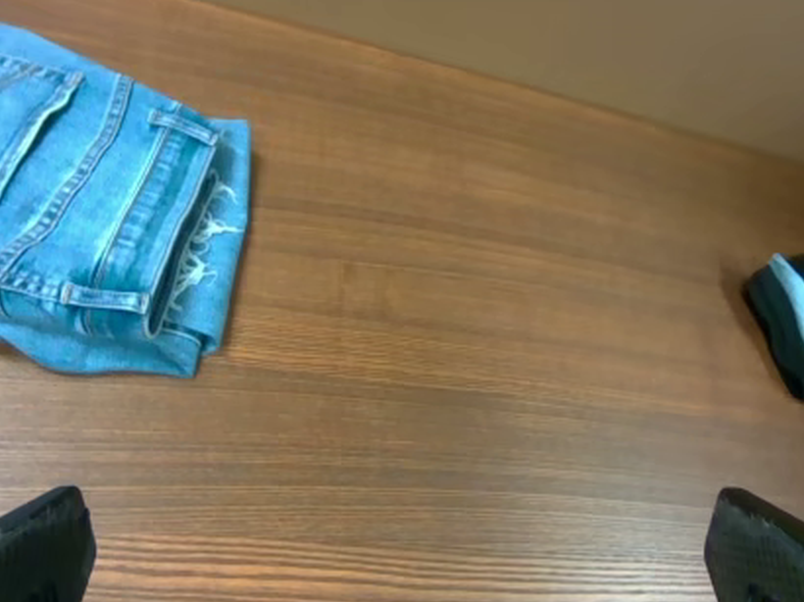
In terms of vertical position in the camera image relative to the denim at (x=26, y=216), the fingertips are further down.
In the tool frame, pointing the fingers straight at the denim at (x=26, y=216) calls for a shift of 23.9 centimetres to the left and 5.9 centimetres down.
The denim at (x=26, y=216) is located 39.4 centimetres from the end effector's fingertips.
